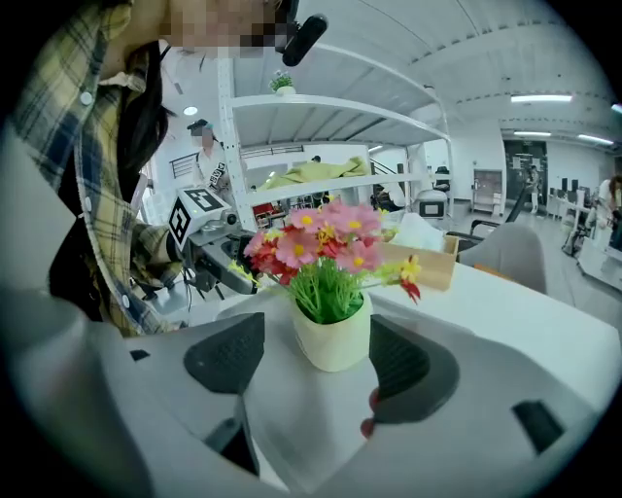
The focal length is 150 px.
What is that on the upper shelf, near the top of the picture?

It is a small green plant in a white pot.

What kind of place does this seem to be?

It looks like a bright, open indoor workspace or lab with white walls and ceiling lights.

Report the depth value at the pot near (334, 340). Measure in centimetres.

14.0 centimetres

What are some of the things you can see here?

Potted flowers, shelving, a chair, a box, grippers, people

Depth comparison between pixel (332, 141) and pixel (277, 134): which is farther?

Pixel (332, 141)

